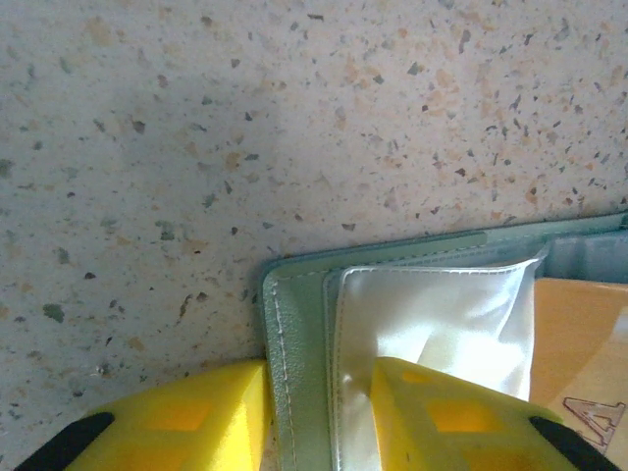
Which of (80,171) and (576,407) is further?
(576,407)

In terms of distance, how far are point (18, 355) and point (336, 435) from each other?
73mm

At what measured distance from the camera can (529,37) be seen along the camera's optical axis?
0.293 ft

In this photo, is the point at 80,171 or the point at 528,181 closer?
the point at 80,171

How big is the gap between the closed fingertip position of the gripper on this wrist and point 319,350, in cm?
0.7

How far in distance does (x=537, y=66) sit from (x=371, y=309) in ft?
0.233

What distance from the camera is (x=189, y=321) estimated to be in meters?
0.083

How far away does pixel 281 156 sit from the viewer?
80 mm

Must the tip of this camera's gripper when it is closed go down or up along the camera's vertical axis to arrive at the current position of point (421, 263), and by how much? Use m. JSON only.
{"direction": "up", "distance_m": 0.027}

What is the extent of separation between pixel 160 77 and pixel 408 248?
0.065 metres

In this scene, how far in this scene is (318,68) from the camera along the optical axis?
7.8cm

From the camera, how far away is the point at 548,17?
3.51 inches

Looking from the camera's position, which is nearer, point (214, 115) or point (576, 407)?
point (214, 115)

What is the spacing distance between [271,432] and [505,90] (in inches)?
3.99

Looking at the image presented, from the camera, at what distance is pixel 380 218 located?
0.090 m

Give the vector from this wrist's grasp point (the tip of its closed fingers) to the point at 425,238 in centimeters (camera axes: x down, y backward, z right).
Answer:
(-3.3, -0.1, 2.6)

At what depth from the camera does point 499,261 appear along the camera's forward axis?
0.328 feet

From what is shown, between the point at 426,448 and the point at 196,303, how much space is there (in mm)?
53

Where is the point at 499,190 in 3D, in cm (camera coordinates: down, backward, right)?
(-1.1, -9.7, 4.7)

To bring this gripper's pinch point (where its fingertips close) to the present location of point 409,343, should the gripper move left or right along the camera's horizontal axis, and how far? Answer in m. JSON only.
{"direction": "right", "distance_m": 0.023}

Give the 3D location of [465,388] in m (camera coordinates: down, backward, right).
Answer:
(0.029, -0.072, 0.029)

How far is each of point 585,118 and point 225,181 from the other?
93 mm

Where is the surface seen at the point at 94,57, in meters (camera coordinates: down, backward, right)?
(-0.032, -0.068, -0.039)

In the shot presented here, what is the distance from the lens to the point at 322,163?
8.3cm

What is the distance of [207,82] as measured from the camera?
0.073 metres
